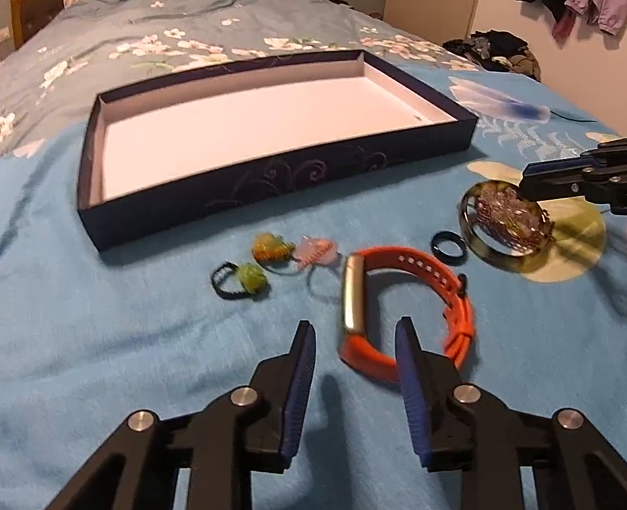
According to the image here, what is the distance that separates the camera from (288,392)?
0.084m

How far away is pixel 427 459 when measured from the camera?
0.211ft

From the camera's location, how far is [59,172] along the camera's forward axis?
223 millimetres

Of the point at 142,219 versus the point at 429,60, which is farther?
the point at 429,60

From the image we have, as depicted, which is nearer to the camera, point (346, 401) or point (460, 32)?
point (346, 401)

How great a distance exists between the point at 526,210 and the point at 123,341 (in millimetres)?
246

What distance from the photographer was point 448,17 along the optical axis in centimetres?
170.3

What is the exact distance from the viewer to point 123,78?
18.06 inches

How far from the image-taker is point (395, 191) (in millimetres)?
226

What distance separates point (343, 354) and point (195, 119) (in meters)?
0.242

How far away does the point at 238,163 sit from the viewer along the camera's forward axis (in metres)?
0.185

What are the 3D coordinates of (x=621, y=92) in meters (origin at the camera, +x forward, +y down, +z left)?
(0.951, -0.710, -1.329)

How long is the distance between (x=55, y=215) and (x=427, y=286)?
245 mm

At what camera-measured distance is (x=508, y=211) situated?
0.199 m

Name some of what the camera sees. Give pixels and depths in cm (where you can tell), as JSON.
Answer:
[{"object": "bed", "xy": [67, 356], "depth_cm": 13.2}, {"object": "tray", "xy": [271, 192], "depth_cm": 21.1}, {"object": "orange watch", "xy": [407, 311]}]

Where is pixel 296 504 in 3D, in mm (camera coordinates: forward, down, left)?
(103, 90, 9)

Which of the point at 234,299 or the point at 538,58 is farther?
the point at 538,58

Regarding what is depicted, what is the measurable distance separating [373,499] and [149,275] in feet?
0.481
